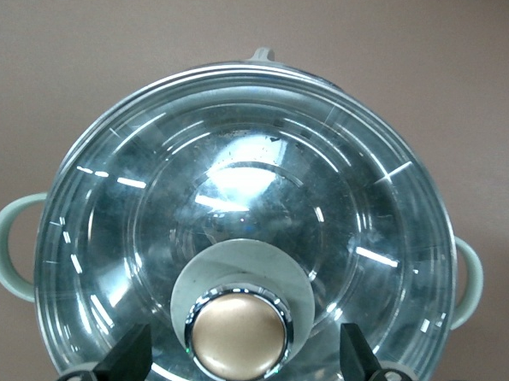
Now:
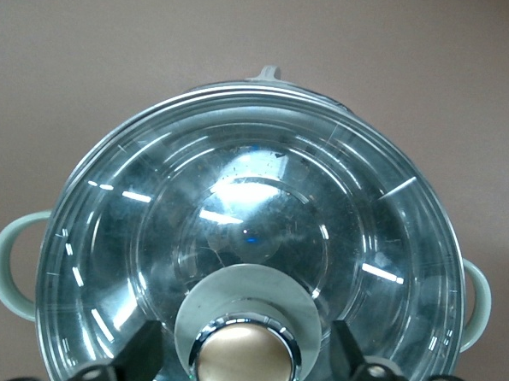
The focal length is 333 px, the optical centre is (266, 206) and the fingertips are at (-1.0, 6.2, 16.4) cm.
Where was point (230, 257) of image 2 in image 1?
[226, 238]
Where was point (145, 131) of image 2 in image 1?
[137, 113]
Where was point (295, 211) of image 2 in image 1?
[290, 195]
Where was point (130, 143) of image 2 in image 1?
[122, 126]
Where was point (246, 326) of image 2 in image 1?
[240, 296]
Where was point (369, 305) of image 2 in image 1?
[364, 288]
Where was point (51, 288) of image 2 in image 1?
[49, 275]
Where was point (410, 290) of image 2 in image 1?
[403, 273]
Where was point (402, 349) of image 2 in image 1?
[395, 331]
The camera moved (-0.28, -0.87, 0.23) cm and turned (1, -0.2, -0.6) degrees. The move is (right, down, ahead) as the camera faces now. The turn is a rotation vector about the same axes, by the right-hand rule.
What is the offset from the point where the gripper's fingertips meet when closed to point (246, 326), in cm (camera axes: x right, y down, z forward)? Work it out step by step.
In image 1: (240, 296)
Lens distortion: small
Corrected for the turn = (240, 296) rotated by (-1, 0.2, 0.6) degrees = (240, 302)
Parallax in y = 302 - 326 = -24 px
Pixels from centre = 302 - 206 = 96 px
Depth = (focal length * move down - pixels from centre * move ahead) / parallax = (333 * (-0.87) - 96 * 0.23) / (-24) = (-289.71 - 22.08) / (-24) = -311.79 / (-24) = 13.0 cm
Right of the camera = (x - centre x) * depth / focal length = (246 - 266) * 13.0 / 333 = -0.8 cm
Down from the camera = (y - centre y) * depth / focal length = (326 - 206) * 13.0 / 333 = 4.7 cm
From the fingertips = (right, down, depth) - fingertips = (-0.8, 4.7, 13.0) - (-1.0, 6.2, 16.4) = (0.2, -1.5, -3.4) cm
Is that point where the fingertips would close? maybe
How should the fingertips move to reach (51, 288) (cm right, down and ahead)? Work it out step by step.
In image 1: (49, 275)
Lens distortion: small
Corrected for the turn = (49, 275) rotated by (-1, 0.2, 0.6) degrees = (49, 279)
Parallax in y = 279 - 288 = -9 px, too small to triangulate
Depth by eye ≈ 19.3 cm
Right of the camera = (x - centre x) * depth / focal length = (51 - 266) * 19.3 / 333 = -12.5 cm
Down from the camera = (y - centre y) * depth / focal length = (288 - 206) * 19.3 / 333 = 4.8 cm
From the fingertips = (right, down, depth) - fingertips = (-12.5, 4.8, 19.3) - (-1.0, 6.2, 16.4) = (-11.5, -1.4, 2.9) cm
Is that point where the fingertips would close? no
